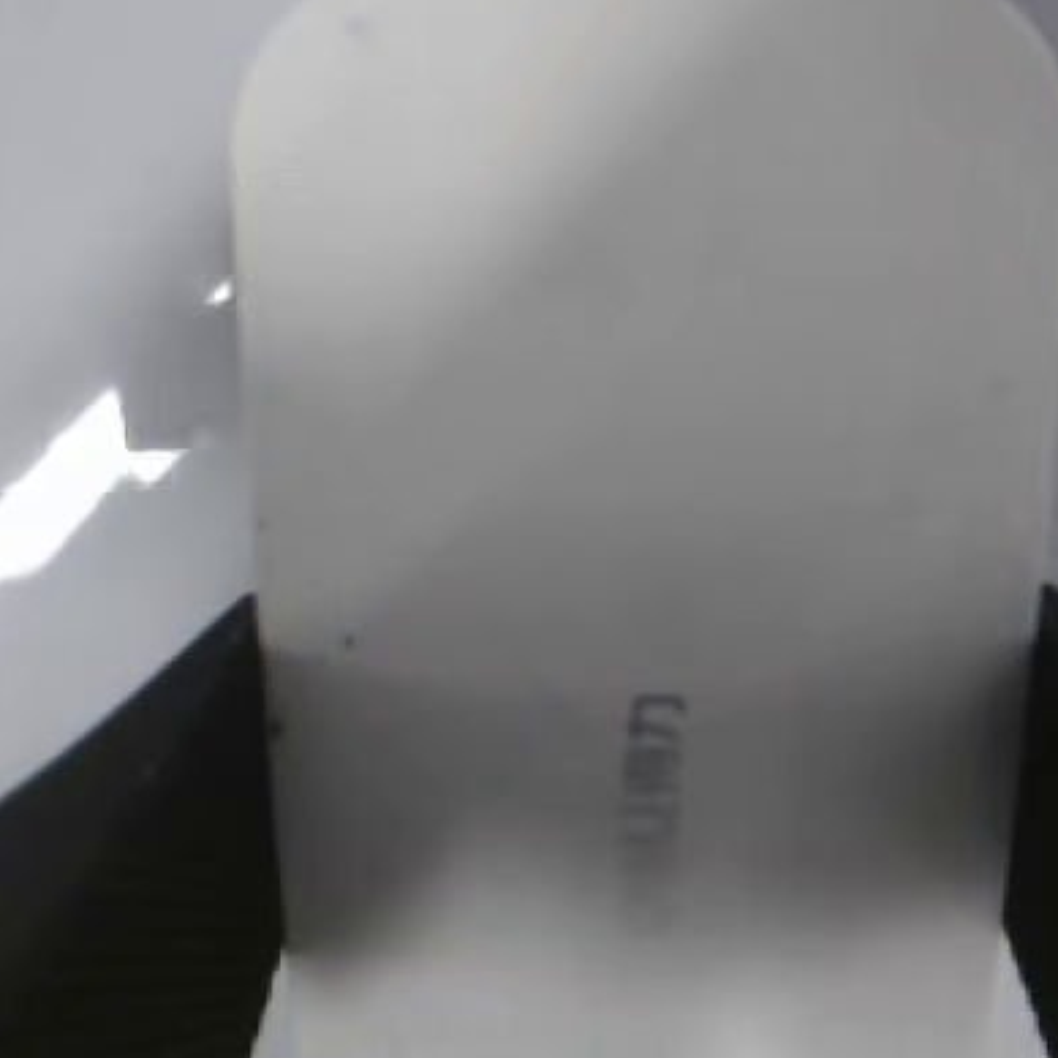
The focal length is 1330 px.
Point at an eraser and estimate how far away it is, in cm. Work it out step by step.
Position in the image: (651, 534)
Opposite edges: (257, 520), (1045, 520)
Span in pixels = 1045 − 257 = 788 px
Actual span ≈ 6.1 cm
Distance from the camera = focal length × actual span / span in pixels = 1330 × 6.1 / 788 = 10.3 cm
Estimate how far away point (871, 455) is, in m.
0.102
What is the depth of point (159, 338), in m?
0.141
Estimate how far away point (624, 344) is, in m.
0.101
